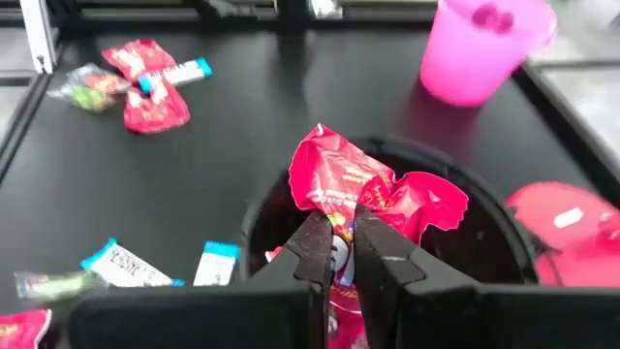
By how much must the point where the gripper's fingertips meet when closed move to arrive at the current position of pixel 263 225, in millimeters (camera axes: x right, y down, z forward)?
(-40, 15, 95)

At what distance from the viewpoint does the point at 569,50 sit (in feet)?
6.83

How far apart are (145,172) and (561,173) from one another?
1.699 feet

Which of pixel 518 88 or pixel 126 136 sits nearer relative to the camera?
pixel 126 136

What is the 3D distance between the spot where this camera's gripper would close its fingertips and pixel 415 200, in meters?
0.03

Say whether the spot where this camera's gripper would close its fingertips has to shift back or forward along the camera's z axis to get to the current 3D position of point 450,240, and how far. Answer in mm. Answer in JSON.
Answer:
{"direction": "forward", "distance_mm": 143}

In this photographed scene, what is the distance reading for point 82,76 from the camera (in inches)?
16.45

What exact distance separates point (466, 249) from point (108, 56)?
1.696 feet

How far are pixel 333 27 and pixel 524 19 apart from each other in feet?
0.94

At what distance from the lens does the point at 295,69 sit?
0.48m

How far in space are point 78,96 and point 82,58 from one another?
97 millimetres

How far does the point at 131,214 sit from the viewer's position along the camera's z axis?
326 millimetres

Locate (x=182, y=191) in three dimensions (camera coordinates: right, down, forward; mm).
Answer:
(-139, 21, 346)

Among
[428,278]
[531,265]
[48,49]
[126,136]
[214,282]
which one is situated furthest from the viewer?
[48,49]

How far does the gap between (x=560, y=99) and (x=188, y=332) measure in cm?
58.9

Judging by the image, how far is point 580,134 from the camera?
0.43 meters

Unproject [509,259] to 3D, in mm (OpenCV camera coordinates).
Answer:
(131, 57, 205)

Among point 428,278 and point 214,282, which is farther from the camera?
point 214,282

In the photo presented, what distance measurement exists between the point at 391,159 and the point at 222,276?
18.5 cm

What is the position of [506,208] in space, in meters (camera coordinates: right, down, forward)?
(0.132, 0.024, 0.209)

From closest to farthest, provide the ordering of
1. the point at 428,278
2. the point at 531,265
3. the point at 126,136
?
the point at 428,278
the point at 531,265
the point at 126,136

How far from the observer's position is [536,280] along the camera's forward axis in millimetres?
187

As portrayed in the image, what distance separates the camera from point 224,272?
0.961ft

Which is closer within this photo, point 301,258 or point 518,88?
point 301,258

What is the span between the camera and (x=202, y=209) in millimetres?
335

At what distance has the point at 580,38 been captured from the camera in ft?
7.15

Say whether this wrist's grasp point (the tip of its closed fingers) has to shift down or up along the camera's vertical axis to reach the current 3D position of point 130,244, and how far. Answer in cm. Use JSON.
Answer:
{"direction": "down", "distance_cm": 5.2}
